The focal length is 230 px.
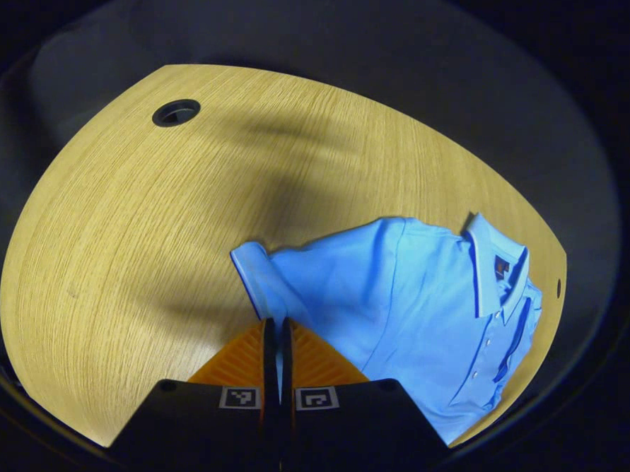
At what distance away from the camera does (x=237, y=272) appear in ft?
0.482

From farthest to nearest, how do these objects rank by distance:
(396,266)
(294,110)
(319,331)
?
(294,110) → (396,266) → (319,331)

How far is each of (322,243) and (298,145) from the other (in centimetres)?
10.6

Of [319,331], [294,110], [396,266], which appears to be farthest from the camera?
[294,110]

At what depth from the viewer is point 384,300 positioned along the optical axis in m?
0.166

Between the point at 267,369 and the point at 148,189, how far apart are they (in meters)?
0.175

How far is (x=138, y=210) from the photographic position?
0.457 feet

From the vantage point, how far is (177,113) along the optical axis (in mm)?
181

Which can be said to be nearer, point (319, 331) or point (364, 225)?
point (319, 331)

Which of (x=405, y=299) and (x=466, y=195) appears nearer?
(x=405, y=299)

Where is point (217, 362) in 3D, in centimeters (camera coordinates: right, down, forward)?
(-4.4, 6.9, 8.5)

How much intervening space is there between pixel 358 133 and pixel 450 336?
0.826ft

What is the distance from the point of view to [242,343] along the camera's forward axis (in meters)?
0.107

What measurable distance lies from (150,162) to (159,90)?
6.11 inches

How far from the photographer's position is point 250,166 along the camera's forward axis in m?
0.176

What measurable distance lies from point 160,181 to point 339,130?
18.3 cm

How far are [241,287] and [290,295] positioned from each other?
0.112 feet

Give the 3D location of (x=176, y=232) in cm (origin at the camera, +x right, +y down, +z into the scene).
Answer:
(-10.1, -0.4, 14.3)

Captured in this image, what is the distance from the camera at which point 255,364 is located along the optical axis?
8.9cm

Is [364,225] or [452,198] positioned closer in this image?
[364,225]

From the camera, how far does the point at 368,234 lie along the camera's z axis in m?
0.180

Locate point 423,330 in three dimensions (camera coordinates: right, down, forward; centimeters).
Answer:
(9.9, 9.2, 16.8)

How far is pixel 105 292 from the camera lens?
0.112 meters
